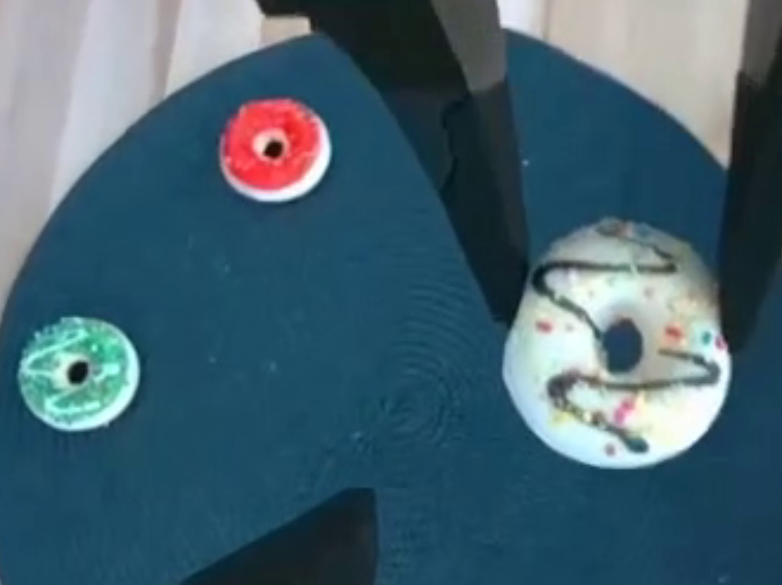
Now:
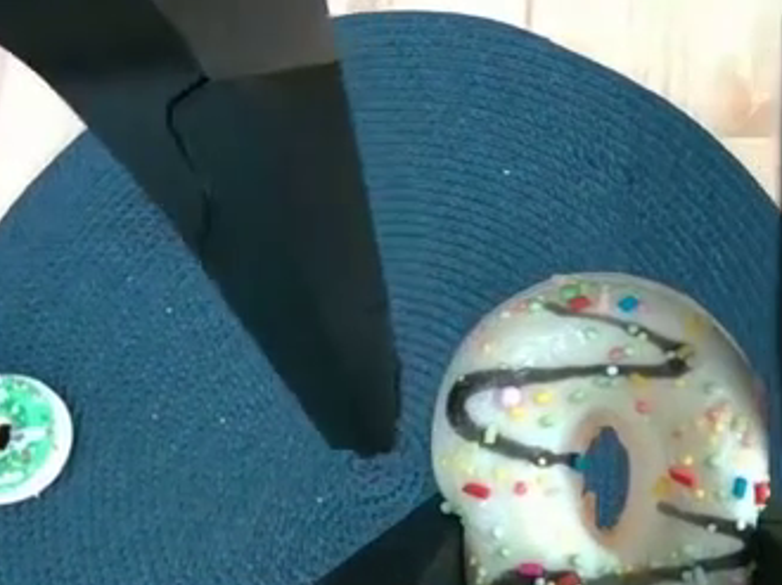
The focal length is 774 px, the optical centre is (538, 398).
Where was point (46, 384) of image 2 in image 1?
[118, 328]
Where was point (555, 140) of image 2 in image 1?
[566, 138]
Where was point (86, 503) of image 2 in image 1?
[148, 433]
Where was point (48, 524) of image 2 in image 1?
[114, 450]
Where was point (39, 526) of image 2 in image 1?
[106, 452]
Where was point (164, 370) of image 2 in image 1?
[220, 321]
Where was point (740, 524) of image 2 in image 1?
moved
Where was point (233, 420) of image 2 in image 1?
[281, 366]
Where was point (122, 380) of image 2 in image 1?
[182, 328]
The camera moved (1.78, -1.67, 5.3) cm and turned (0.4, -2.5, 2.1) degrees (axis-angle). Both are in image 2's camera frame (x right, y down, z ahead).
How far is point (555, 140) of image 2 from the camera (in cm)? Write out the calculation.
Match in image 1: (566, 138)
Lens distortion: small
With the camera's turn undone = (566, 138) rotated by (-0.4, 2.5, -2.1) degrees = (590, 142)
Shift in x = 590 - 555 = 35 px
Pixels from centre = 590 - 538 = 52 px
Depth = (focal length * move right - pixels from centre * move ahead) / shift = (774 * 1.78 - 52 * 5.3) / 35 = (1377.72 - 275.6) / 35 = 1102.12 / 35 = 31.5 cm
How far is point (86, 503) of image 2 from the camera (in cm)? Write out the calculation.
Match in image 1: (148, 433)
Lens distortion: small
With the camera's turn undone = (148, 433) rotated by (-0.4, 2.5, -2.1) degrees = (191, 451)
Shift in x = 191 - 86 = 105 px
Pixels from centre = 191 - 538 = -347 px
Depth = (focal length * move right - pixels from centre * move ahead) / shift = (774 * 1.78 - (-347) * 5.3) / 105 = (1377.72 - (-1839.1)) / 105 = 3216.82 / 105 = 30.6 cm
